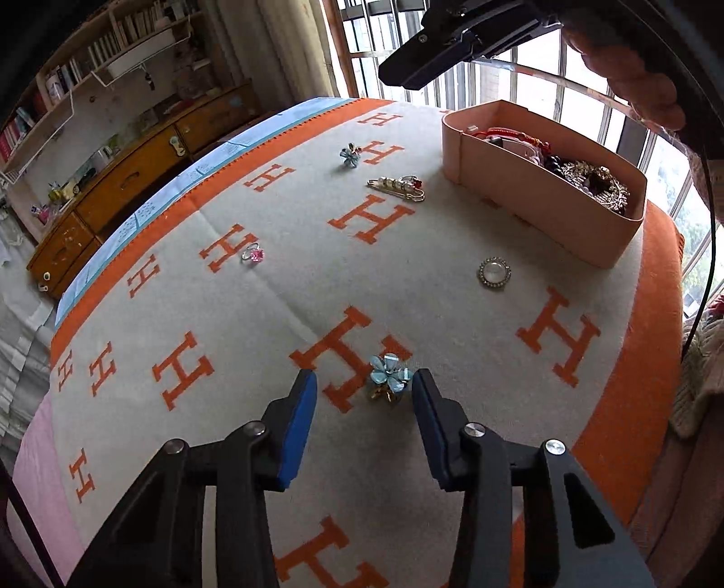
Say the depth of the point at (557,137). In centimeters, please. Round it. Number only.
19

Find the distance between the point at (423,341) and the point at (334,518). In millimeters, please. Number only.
98

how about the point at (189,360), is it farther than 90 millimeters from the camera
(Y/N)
Y

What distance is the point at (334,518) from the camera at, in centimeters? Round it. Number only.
10

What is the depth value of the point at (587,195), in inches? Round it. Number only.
5

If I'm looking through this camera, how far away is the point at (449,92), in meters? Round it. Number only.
0.59

